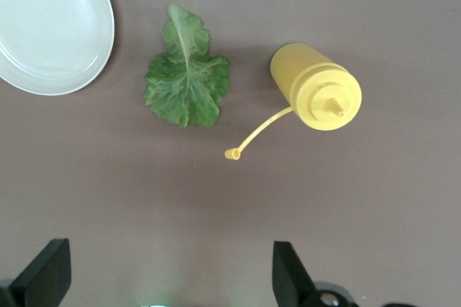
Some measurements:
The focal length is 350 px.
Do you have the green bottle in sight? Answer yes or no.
No
Locate the yellow squeeze bottle and estimate the distance from the camera (inches).
317,85, 12.5 inches
Give a pixel on the beige-white plate, and its distance along the optical axis in inches.
38,14, 18.1 inches
